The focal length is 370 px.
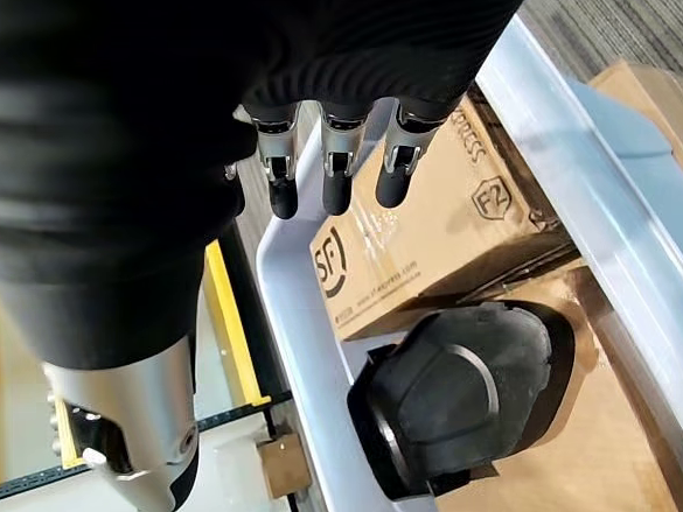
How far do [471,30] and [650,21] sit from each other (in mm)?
619

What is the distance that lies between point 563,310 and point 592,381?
1.90 inches

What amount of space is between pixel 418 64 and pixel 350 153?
70mm

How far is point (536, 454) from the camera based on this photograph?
0.971ft

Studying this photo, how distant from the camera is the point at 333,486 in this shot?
1.416 feet

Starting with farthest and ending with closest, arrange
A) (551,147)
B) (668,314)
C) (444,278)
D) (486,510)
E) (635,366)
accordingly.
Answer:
(486,510)
(444,278)
(635,366)
(551,147)
(668,314)

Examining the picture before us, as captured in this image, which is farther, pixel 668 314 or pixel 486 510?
pixel 486 510

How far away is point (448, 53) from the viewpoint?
8.0cm

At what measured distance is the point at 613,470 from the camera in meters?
0.25

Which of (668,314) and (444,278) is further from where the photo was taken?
(444,278)

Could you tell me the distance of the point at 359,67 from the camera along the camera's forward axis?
0.08 m

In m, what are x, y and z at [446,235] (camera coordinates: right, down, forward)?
(0.079, -0.016, 0.286)

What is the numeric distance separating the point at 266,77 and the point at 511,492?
391 mm

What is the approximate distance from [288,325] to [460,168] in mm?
301

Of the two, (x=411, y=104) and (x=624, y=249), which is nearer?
(x=411, y=104)

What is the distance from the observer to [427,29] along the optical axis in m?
0.07

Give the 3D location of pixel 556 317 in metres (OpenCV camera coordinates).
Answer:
(0.146, 0.043, 0.262)

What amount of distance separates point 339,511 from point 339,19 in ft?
1.63

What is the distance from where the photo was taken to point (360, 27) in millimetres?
67

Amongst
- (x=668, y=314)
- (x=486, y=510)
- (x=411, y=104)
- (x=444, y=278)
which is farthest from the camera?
(x=486, y=510)

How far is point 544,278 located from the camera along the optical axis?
279 mm

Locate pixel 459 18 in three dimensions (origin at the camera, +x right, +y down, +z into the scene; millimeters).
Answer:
(21, -43, 70)

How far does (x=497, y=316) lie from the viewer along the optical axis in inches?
11.08
